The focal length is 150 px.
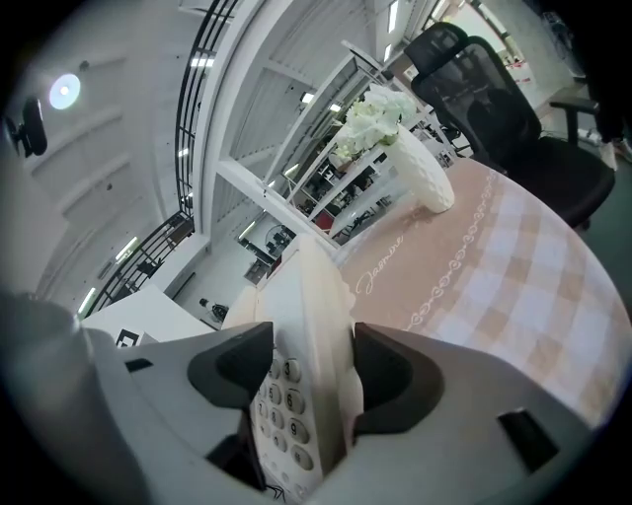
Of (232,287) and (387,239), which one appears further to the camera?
(232,287)

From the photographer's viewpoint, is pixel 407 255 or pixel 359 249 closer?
pixel 407 255

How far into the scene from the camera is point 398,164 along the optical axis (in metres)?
0.231

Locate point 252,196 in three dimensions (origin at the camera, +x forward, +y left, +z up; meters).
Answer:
(2.037, 0.908, 0.791)

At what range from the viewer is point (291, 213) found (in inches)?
84.88

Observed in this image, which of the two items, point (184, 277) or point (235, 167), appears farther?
point (184, 277)

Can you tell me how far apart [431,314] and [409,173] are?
0.790 ft

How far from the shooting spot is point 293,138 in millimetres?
1534

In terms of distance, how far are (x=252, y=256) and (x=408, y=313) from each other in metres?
5.276

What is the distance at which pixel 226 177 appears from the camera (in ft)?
6.278

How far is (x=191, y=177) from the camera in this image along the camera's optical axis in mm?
2491

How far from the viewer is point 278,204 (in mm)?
2071

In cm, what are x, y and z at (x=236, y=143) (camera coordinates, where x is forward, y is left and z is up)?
(215.5, 138.8, 192.1)

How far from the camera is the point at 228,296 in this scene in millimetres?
4032

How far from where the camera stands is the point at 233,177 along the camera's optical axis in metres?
1.886

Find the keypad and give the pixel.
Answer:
(275, 419)

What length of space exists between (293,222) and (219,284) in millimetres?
3478

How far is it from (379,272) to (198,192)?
3.188 metres
